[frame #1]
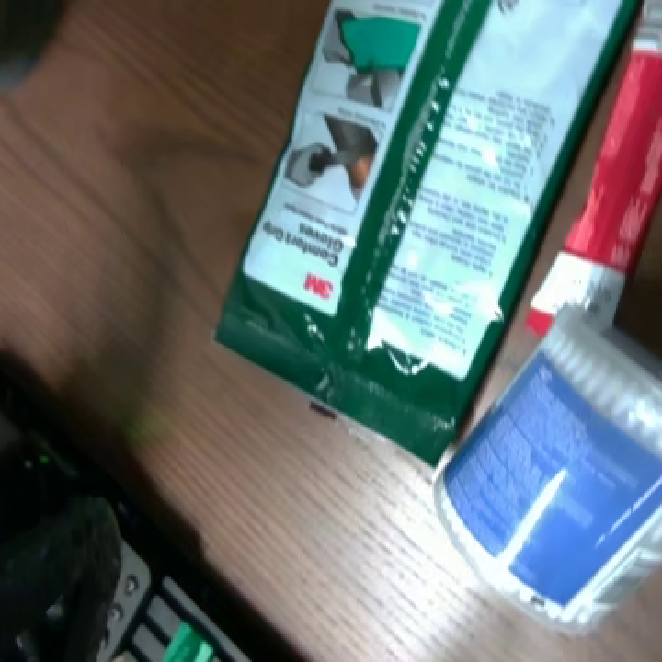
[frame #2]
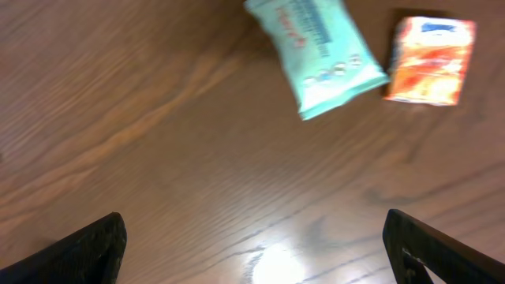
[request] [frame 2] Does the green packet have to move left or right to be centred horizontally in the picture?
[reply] Left
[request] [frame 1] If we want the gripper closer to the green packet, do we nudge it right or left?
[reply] Right
